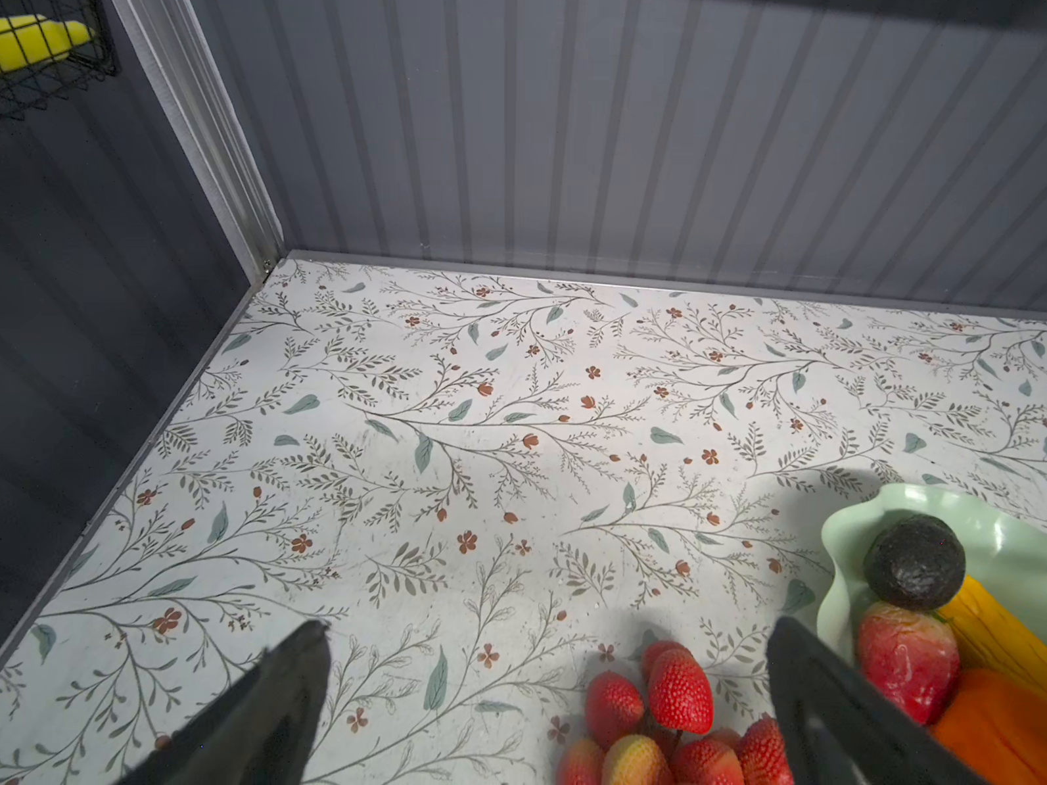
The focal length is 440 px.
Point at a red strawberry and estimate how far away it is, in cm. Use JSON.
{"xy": [614, 701], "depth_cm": 26.5}
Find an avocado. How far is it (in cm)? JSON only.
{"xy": [916, 561], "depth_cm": 29.2}
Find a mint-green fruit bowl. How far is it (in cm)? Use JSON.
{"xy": [1034, 575], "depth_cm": 31.8}
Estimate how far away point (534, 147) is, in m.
0.501
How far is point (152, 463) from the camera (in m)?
0.378
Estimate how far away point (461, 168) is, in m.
0.520
